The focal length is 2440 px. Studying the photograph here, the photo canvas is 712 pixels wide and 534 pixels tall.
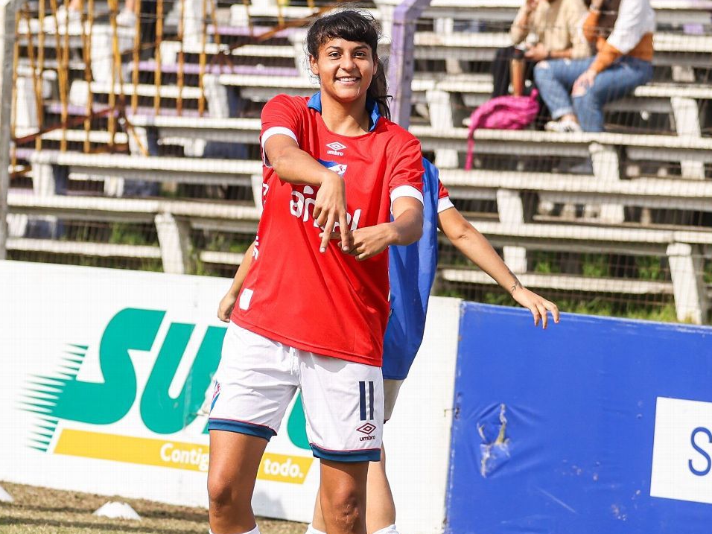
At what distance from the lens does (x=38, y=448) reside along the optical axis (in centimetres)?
1344

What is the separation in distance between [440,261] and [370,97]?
11.3 metres

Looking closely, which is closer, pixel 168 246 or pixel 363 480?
pixel 363 480

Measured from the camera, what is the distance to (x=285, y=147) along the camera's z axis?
21.6ft

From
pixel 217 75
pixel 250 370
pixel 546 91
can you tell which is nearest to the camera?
pixel 250 370

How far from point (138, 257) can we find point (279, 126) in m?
12.8

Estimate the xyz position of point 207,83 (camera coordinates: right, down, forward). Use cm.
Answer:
(-129, -159, 2119)

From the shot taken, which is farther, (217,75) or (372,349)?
(217,75)

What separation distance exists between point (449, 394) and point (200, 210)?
20.8ft

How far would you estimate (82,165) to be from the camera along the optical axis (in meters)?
20.1

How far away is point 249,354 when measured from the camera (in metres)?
7.02

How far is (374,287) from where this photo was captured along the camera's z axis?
7102 mm

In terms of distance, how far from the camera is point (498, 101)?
17.7 metres

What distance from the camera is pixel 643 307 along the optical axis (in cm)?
1726

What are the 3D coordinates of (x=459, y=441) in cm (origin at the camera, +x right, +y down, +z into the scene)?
(50, 85, 1196)

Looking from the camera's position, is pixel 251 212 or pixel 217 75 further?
pixel 217 75

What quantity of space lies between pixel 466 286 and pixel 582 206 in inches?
90.6

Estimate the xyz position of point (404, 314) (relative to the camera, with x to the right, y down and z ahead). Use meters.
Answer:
(0.18, 0.18, 9.03)

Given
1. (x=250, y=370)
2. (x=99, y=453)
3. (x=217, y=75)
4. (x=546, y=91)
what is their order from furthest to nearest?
(x=217, y=75), (x=546, y=91), (x=99, y=453), (x=250, y=370)

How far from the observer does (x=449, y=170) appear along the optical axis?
58.1 feet

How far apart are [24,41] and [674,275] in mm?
11061

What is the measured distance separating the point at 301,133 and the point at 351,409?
80cm

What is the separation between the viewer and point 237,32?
919 inches
